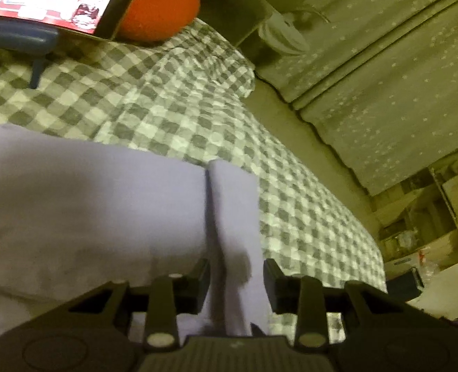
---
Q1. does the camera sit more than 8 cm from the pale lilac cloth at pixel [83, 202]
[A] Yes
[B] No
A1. [A]

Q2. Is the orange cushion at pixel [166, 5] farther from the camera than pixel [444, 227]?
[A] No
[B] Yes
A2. [A]

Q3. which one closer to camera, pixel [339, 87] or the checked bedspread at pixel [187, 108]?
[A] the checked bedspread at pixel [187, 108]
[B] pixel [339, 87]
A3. [A]

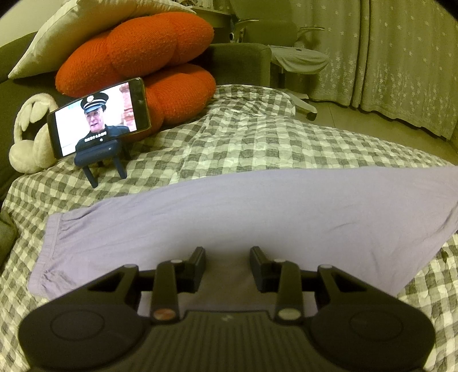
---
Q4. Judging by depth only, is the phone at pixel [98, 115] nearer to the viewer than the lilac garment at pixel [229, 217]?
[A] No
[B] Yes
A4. [A]

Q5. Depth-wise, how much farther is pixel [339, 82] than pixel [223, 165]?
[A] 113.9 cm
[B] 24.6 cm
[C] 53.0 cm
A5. [A]

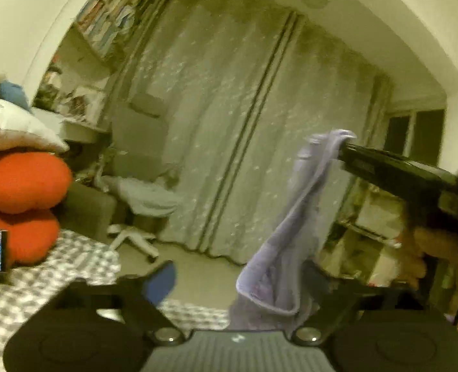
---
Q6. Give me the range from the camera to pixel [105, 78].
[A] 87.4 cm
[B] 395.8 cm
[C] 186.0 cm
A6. [C]

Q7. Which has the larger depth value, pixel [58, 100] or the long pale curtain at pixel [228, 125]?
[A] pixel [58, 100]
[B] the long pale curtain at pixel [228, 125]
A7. [B]

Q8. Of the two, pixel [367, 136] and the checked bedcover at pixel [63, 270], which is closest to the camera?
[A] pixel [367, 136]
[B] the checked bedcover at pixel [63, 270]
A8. [B]

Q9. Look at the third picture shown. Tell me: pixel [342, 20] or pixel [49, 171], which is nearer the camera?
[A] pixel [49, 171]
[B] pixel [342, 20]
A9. [A]

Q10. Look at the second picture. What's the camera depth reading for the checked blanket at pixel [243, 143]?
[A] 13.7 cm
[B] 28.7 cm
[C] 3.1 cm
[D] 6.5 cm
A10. [B]

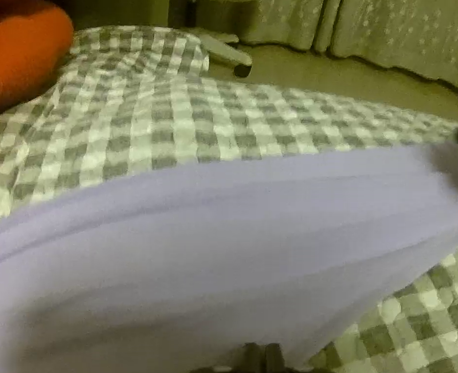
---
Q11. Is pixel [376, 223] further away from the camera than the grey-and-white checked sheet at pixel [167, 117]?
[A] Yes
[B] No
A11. [B]

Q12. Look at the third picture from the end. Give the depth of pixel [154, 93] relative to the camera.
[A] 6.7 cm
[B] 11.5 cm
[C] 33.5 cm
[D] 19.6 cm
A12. [C]

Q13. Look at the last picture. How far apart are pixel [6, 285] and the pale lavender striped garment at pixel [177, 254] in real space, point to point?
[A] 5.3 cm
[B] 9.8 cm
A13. [B]

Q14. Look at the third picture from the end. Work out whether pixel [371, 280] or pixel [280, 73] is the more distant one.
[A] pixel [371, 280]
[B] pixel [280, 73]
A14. [B]

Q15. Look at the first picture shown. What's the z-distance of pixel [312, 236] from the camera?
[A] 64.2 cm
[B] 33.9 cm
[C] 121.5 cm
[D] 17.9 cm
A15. [B]

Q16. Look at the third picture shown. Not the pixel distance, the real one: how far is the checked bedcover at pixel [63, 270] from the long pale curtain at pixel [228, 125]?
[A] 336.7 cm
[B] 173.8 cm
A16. [B]

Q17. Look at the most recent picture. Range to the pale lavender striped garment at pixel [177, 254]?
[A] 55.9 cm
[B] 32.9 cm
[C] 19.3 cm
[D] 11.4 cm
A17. [C]

